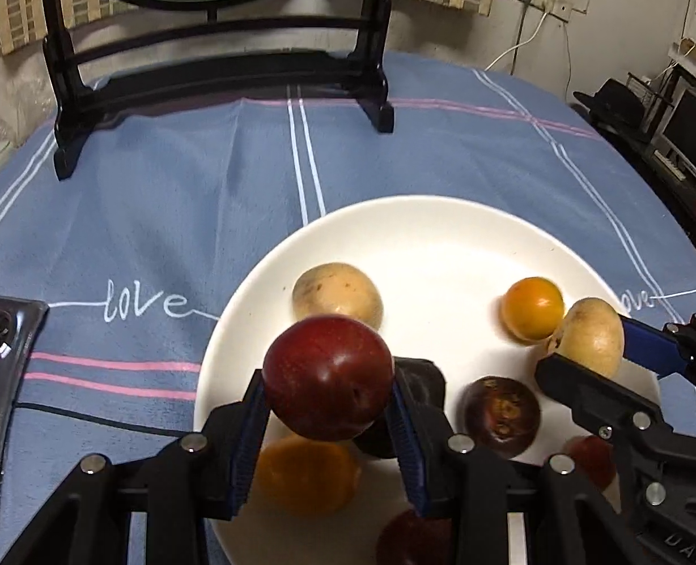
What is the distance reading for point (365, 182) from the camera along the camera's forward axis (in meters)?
0.27

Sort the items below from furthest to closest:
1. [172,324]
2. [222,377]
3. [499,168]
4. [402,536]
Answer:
[499,168]
[172,324]
[222,377]
[402,536]

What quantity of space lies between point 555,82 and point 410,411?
137.9 centimetres

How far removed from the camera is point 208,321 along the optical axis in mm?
173

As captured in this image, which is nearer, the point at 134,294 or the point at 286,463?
the point at 286,463

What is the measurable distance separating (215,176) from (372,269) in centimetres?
14.5

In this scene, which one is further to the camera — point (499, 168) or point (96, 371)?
point (499, 168)

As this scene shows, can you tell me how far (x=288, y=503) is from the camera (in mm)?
106

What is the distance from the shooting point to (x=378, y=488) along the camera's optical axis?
0.441 feet

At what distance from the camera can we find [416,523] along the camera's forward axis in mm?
101

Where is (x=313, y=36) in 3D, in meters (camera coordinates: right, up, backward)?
(-0.086, 0.694, -0.799)

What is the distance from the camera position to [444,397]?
0.470ft

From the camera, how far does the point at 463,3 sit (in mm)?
667

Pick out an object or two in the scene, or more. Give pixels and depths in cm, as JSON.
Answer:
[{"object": "round goldfish screen", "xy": [218, 82], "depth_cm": 30.5}, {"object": "tan fruit", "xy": [337, 294], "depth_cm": 15.6}, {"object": "dark red plum", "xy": [327, 374], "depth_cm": 9.3}, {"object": "white plate", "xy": [439, 228], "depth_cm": 21.1}]

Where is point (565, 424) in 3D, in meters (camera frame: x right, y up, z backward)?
(0.126, -0.080, -0.159)

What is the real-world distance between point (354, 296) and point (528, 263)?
130 millimetres

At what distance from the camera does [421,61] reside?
468 mm

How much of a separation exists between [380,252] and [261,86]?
0.841 ft
